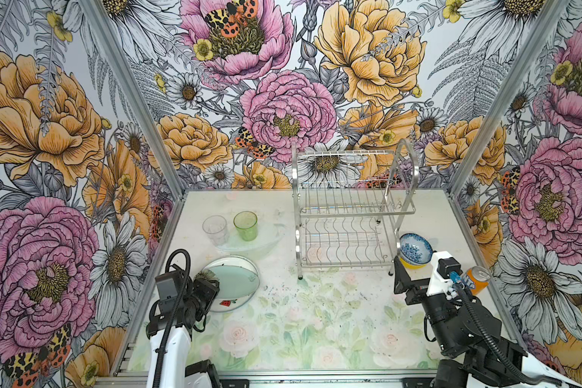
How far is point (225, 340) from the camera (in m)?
0.85
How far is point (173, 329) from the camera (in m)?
0.56
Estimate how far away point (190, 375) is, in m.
0.65
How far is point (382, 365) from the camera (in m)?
0.81
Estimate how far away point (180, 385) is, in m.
0.48
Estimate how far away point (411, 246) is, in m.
1.01
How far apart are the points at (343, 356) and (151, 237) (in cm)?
78.5
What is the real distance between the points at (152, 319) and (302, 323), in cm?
43.5
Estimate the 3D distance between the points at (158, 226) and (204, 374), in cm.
66.3
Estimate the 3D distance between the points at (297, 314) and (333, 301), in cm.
12.1
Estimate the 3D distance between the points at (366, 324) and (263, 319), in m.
0.31
